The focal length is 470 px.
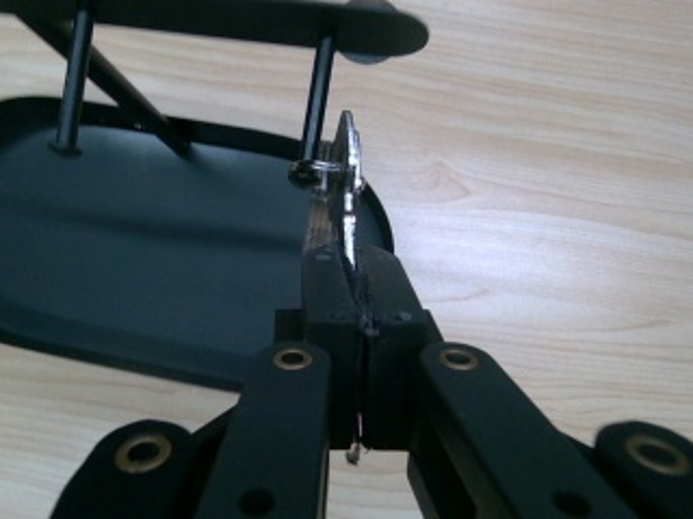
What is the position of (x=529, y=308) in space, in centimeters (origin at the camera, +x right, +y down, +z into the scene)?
(11.4, 3.1, 30.5)

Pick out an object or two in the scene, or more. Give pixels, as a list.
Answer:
- flat metal key [347,184]

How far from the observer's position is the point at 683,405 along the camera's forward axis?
1.000 ft

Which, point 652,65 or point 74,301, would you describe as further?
point 652,65

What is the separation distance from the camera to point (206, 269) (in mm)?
297

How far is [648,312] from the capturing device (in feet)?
1.015

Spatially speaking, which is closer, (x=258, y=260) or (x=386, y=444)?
(x=386, y=444)

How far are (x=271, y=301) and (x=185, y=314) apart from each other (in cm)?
5.6

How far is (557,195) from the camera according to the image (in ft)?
1.027

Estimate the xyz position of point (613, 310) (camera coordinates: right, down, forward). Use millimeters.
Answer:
(167, 32, 308)

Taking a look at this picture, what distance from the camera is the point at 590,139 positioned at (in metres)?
0.318

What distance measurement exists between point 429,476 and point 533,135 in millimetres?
288

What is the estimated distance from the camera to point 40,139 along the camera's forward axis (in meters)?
0.299

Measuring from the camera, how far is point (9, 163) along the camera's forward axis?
29.7 cm

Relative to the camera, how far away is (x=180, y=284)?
0.969ft

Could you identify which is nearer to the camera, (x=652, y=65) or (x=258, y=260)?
(x=258, y=260)

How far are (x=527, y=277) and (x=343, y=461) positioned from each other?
163 mm

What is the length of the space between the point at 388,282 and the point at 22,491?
1.020ft
